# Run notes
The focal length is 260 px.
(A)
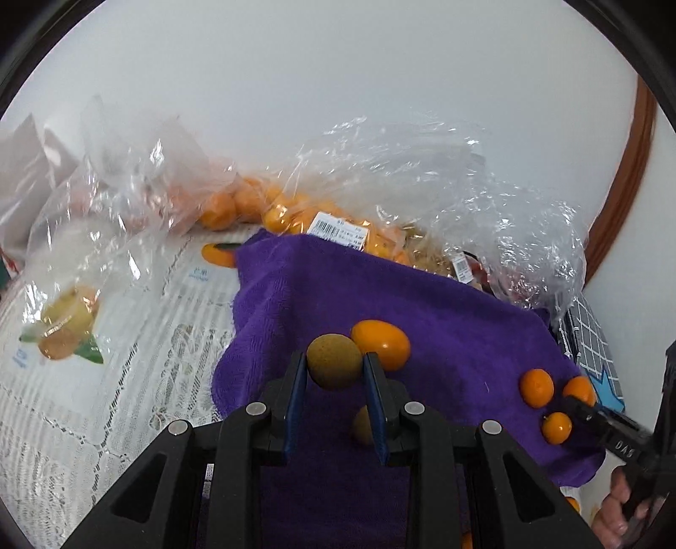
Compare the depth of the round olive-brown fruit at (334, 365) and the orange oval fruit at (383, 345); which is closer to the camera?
The round olive-brown fruit.
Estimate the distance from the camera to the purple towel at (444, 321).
Approx. 0.241 m.
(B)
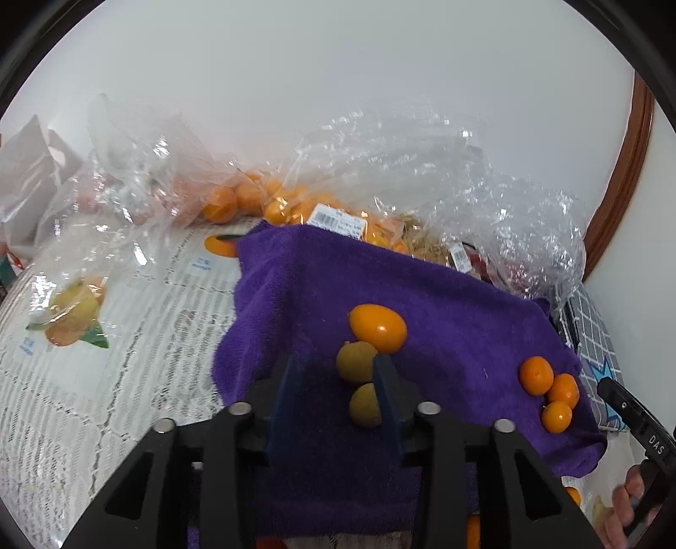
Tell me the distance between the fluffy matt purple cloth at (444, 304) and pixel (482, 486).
Approx. 0.210 m.
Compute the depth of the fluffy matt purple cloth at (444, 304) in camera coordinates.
Approx. 0.248 m.
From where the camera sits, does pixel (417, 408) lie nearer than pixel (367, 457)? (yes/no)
Yes.
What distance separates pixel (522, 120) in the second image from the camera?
Approx. 0.271 m.
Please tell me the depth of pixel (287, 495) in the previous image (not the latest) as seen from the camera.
Approx. 0.094 m.
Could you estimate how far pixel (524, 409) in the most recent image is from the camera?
Approx. 0.174 m.
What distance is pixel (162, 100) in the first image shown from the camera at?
Approx. 0.215 m.
